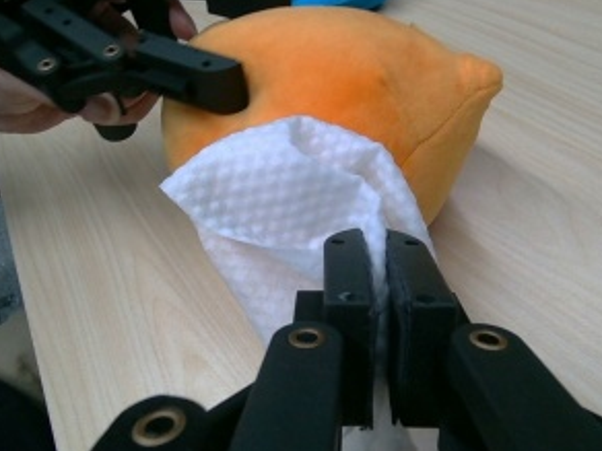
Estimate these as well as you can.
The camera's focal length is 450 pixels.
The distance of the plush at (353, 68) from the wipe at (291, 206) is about 6.8 cm.
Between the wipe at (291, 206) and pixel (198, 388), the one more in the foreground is the wipe at (291, 206).
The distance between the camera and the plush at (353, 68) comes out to 15.1 cm.
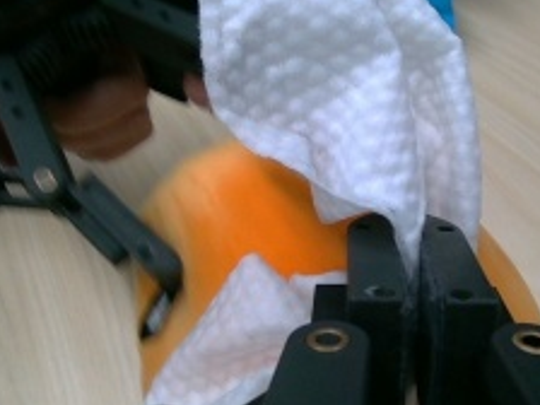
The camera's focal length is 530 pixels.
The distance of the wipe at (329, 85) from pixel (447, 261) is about 4.0 cm.
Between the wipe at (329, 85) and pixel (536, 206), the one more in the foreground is the wipe at (329, 85).
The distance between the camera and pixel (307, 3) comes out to 9.6 cm.
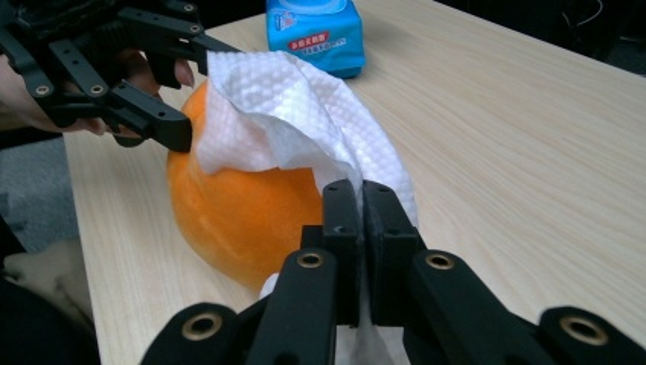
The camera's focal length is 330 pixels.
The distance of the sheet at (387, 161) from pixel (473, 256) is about 15.6 cm.
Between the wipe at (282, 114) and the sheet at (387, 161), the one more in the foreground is the wipe.
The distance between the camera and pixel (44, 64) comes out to 17.2 cm.
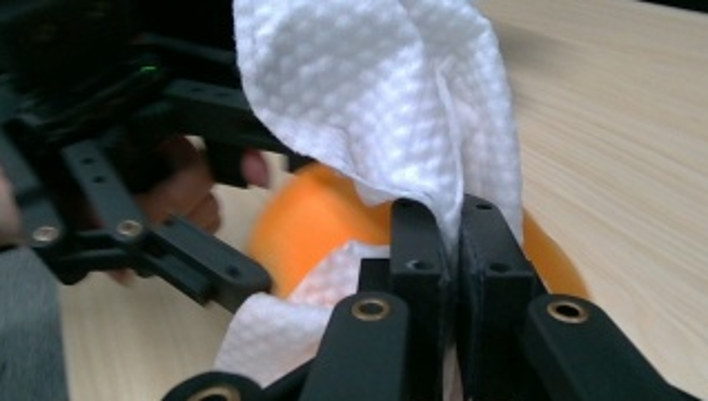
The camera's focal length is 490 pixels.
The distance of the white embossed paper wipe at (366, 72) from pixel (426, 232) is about 3.6 cm.
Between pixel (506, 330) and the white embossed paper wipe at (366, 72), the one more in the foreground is pixel (506, 330).
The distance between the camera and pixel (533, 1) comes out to 55.3 cm.
